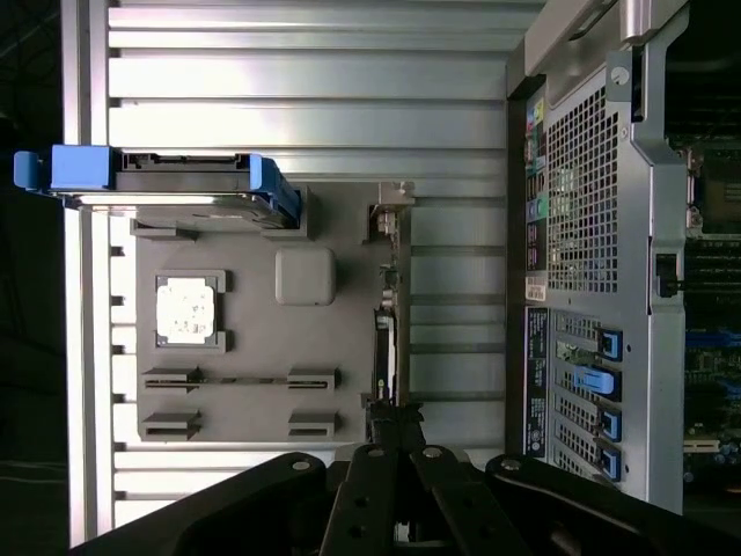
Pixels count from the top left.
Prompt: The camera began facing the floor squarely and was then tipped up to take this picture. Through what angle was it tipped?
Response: About 1°

